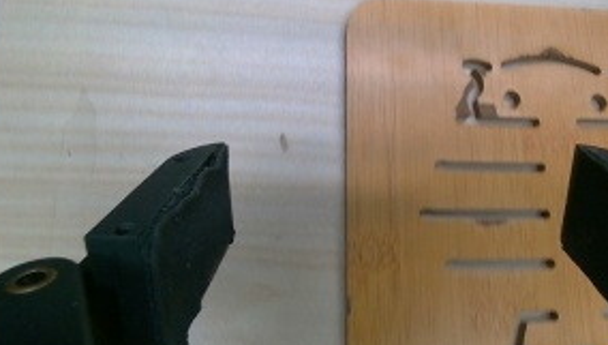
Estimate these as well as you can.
Prompt: Give an estimate of the distance between point (397, 93) and the flat wooden board at (546, 204).
a) 0.028 meters
b) 0.013 meters
c) 0.061 meters
Response: c

Prompt: Can you estimate how far point (345, 123) is from the table at (150, 31)?
a) 0.069 meters
b) 0.042 meters
Response: a

Prompt: I'd like to know the distance between point (467, 123) and point (65, 131).
a) 0.125 meters
b) 0.089 meters
Response: a

Prompt: Estimate the true distance between point (407, 281) and point (544, 189).
a) 0.055 meters
b) 0.102 meters
Response: a

Prompt: Depth reading at point (414, 245)?
a) 0.067 meters
b) 0.141 meters
Response: b

Prompt: What depth would a depth sensor at the camera report for the table at (150, 31)?
a) 0.154 meters
b) 0.109 meters
Response: a

